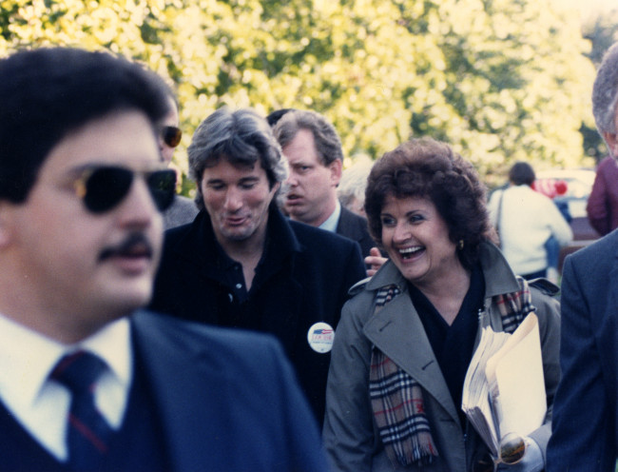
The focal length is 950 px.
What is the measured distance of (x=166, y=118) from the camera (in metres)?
1.20

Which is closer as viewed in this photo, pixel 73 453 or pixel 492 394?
pixel 73 453

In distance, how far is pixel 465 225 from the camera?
3584 mm

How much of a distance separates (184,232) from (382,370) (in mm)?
914

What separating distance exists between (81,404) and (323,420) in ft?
8.22

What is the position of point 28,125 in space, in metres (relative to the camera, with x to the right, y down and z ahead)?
(-0.32, -0.13, 1.08)

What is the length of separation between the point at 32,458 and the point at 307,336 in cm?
245

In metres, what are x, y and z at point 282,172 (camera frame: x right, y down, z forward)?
(-0.10, -0.24, 3.63)

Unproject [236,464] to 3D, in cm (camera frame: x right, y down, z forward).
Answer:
(-10, 30, 125)

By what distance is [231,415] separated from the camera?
1.27 m

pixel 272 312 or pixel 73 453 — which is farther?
pixel 272 312

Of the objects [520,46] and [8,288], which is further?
[520,46]

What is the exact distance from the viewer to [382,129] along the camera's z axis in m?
10.9

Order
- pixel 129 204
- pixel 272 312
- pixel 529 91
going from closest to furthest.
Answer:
pixel 129 204 → pixel 272 312 → pixel 529 91

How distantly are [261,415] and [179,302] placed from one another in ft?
7.20

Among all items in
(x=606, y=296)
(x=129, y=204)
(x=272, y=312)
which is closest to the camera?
(x=129, y=204)

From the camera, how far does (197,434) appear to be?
48.1 inches

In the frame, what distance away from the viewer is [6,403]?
1.12 meters

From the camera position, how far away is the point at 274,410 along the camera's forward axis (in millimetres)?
1333

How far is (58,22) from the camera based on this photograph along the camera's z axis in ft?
23.1

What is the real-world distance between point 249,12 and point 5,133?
30.7 feet

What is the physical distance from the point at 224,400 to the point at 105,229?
35 cm

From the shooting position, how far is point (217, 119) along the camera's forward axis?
356cm
